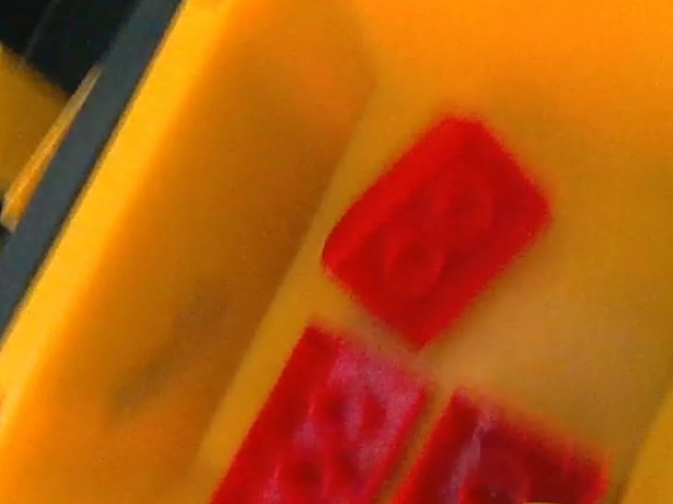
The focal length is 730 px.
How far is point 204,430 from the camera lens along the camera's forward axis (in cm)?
18.4

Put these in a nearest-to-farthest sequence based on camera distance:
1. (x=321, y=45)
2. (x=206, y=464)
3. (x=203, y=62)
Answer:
1. (x=203, y=62)
2. (x=321, y=45)
3. (x=206, y=464)

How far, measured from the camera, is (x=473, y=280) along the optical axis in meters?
0.167

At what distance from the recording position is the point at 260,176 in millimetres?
161

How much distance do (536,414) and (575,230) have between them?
0.046m

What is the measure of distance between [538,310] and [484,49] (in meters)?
0.063

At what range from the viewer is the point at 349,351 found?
16.8cm

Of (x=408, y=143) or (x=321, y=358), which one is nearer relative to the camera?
(x=321, y=358)

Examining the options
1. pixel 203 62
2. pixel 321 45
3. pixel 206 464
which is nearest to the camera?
pixel 203 62

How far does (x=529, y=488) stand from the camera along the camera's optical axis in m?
0.137

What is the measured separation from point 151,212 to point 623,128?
4.21 inches

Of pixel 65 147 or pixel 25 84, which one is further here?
pixel 25 84

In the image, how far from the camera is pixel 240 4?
0.135 metres

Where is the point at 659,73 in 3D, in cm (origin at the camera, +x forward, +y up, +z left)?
(14.3, 3.5, -6.3)

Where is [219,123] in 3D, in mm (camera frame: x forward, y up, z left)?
(140, 25, 23)

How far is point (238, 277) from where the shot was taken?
169 mm

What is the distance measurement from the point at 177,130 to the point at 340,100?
0.206 feet

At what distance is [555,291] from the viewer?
0.177m

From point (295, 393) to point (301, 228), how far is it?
0.147 feet

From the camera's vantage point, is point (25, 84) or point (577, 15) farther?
point (25, 84)

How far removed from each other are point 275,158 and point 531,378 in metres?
0.080

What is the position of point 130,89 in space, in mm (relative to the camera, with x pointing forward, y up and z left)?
(134, 30, 38)

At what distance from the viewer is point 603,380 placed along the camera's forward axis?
0.555 feet
